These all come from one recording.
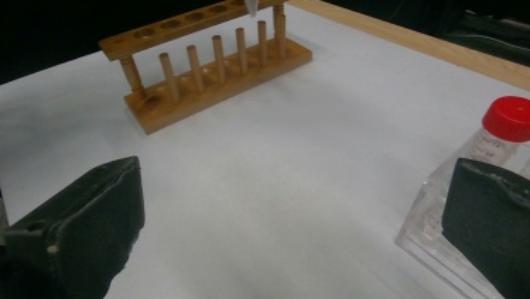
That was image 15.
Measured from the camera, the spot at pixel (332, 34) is 47.9 cm away.
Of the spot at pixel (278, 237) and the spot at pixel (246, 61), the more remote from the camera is the spot at pixel (246, 61).
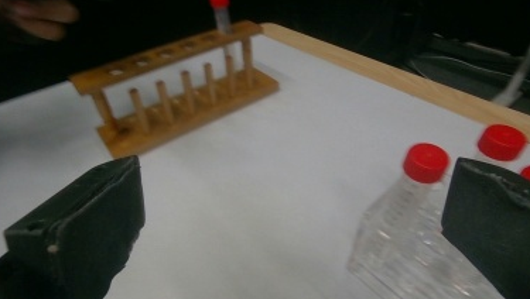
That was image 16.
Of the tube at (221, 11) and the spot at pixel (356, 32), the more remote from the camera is the spot at pixel (356, 32).
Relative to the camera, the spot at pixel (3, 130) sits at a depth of 39.3 cm.
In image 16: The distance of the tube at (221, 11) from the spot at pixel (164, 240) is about 27.2 cm.
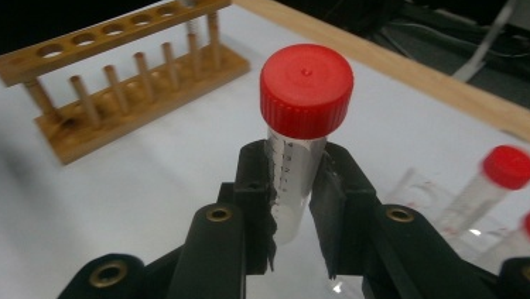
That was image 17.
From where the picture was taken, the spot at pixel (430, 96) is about 41.4 cm away.
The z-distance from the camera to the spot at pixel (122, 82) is 35.2 cm.
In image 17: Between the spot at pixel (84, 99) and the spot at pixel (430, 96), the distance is 41.2 cm.
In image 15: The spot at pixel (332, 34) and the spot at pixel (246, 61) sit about 18.5 cm from each other.
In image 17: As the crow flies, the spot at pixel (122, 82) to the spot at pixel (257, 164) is 32.2 cm.
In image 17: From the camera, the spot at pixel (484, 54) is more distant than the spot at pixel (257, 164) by 133.8 cm.
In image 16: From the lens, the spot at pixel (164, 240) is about 27.0 cm away.
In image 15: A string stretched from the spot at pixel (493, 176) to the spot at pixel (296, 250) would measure 17.5 cm.
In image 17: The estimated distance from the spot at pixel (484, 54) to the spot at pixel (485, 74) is 12.7 cm.
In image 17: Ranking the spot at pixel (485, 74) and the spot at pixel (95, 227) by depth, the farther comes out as the spot at pixel (485, 74).
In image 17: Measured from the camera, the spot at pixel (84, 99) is 27.7 cm away.
